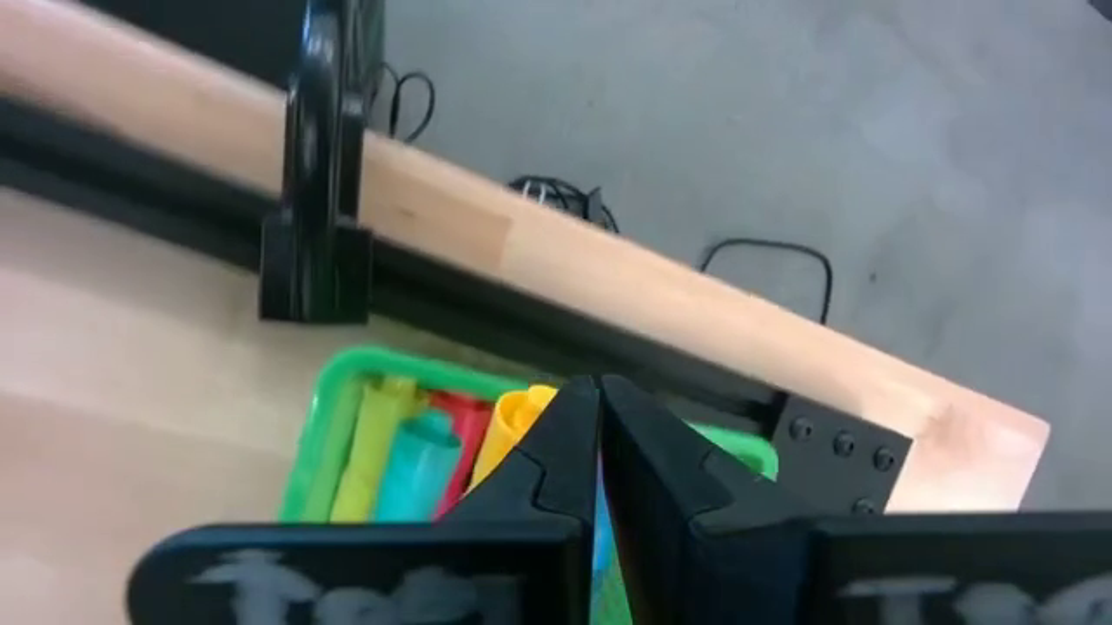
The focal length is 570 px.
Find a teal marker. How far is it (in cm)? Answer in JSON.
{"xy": [426, 450], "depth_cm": 14.1}
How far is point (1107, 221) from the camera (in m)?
1.367
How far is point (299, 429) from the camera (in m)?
0.167
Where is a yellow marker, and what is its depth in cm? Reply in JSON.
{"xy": [518, 407], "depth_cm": 13.1}
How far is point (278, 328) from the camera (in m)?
0.162
